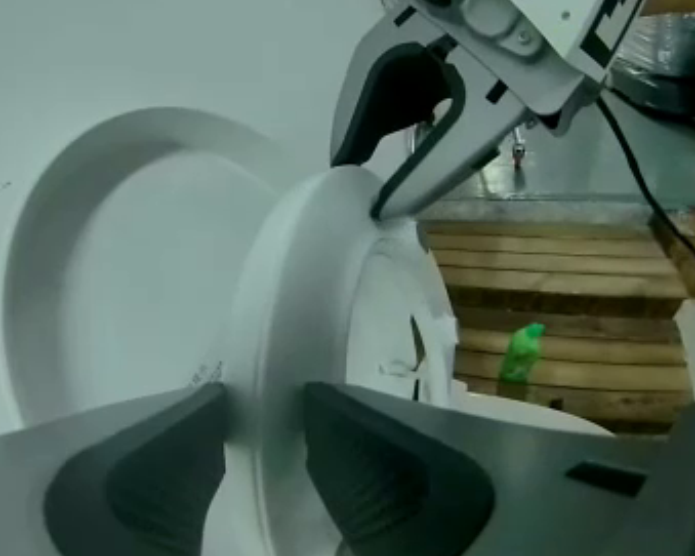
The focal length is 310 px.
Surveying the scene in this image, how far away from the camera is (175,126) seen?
186 mm

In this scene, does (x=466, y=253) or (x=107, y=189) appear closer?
(x=107, y=189)

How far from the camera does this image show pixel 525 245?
1110 mm

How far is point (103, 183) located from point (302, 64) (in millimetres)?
405

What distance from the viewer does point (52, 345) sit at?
12.1 cm

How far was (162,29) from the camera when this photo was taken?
0.631ft

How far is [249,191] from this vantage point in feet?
0.905

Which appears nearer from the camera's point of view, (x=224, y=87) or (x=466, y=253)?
(x=224, y=87)

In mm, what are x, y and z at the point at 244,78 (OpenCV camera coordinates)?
(-111, -234, 304)

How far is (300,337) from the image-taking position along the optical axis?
0.359ft

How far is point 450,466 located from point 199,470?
6.9cm

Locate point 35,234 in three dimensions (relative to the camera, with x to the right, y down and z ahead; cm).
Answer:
(-15.7, -1.7, 10.7)

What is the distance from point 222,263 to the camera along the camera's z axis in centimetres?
24.4

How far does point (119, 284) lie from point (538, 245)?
126.1 centimetres

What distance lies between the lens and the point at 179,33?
21.0 centimetres

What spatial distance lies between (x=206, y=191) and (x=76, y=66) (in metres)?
0.141

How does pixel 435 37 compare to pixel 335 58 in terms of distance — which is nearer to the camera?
pixel 435 37

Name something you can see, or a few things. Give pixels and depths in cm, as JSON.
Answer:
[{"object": "lid", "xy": [97, 265], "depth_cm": 14.8}]
